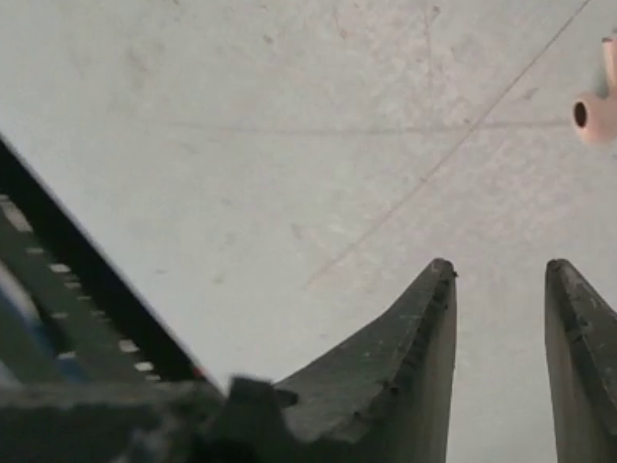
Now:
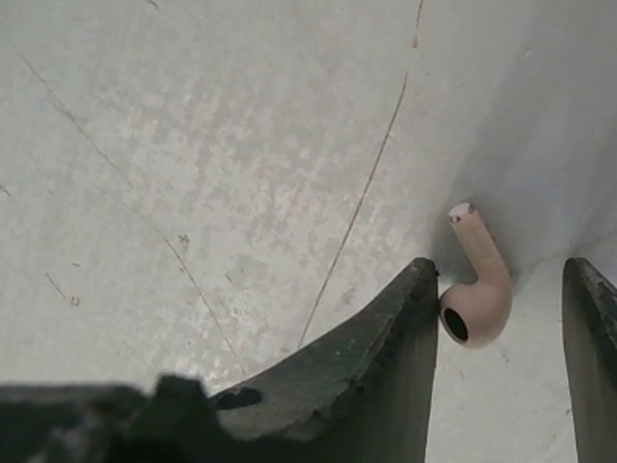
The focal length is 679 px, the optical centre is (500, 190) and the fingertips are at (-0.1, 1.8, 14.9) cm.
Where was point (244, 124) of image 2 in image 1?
out of view
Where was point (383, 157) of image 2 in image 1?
out of view
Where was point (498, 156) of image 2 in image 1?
out of view
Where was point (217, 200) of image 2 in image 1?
out of view
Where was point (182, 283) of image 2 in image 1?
[420, 43]
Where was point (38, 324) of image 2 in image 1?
[312, 42]
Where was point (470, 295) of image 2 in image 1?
[598, 104]
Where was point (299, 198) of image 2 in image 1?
[528, 3]
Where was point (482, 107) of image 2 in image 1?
out of view
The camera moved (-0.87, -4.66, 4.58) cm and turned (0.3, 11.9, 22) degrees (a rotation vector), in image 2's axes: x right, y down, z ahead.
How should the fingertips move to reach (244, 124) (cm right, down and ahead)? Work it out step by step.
Match in image 1: out of view, so can't triangulate
Depth ≈ 14.0 cm
Right of the camera = (x - centre x) * depth / focal length = (244 - 500) * 14.0 / 679 = -5.3 cm
Down from the camera = (y - centre y) * depth / focal length = (124 - 190) * 14.0 / 679 = -1.4 cm
Offset = (right, down, depth) - fingertips = (-5.3, -1.4, 14.0) - (-0.1, 1.8, 14.9) = (-5.2, -3.2, -0.9) cm
Between the fingers? no
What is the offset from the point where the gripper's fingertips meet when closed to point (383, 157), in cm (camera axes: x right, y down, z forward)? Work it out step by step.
Match in image 1: out of view, so can't triangulate
Depth ≈ 14.1 cm
Right of the camera = (x - centre x) * depth / focal length = (383 - 500) * 14.1 / 679 = -2.4 cm
Down from the camera = (y - centre y) * depth / focal length = (157 - 190) * 14.1 / 679 = -0.7 cm
Offset = (right, down, depth) - fingertips = (-2.4, -0.7, 14.1) - (-0.1, 1.8, 14.9) = (-2.3, -2.5, -0.8) cm
Between the fingers? no
